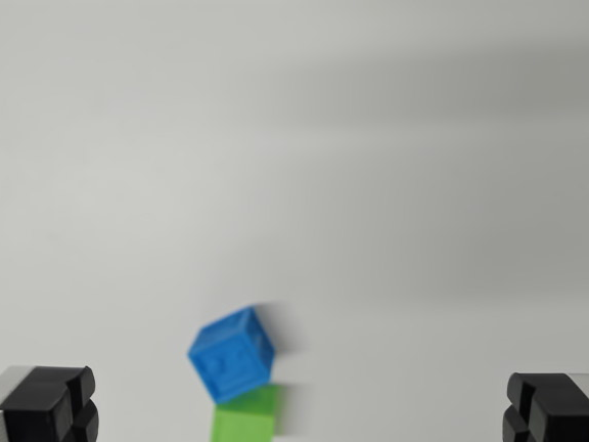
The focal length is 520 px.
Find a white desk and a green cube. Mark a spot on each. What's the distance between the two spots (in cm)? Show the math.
White desk: at (386, 153), depth ≈ 44.5 cm
Green cube: at (245, 429), depth ≈ 45.1 cm
Difference in the image plane ≈ 26.7 cm
Depth difference = 45.1 - 44.5 = 0.6 cm
Distance = √(difference in the image plane² + depth difference²) = √(26.7² + 0.6²) = 26.7 cm
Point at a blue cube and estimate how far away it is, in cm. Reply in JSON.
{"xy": [231, 353], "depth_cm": 43.7}
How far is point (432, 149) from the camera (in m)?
0.44
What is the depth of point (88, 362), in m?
0.49
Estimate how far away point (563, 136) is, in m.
0.44
